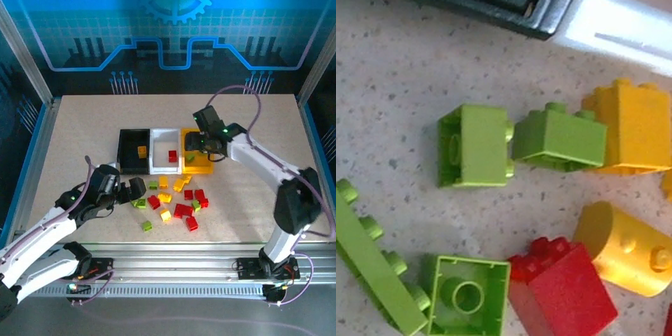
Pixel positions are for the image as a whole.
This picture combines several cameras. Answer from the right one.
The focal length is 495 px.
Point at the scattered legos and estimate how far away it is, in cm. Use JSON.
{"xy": [562, 297], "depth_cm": 20.7}
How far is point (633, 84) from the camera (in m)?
0.27
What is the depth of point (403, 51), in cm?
21.5
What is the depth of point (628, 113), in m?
0.23
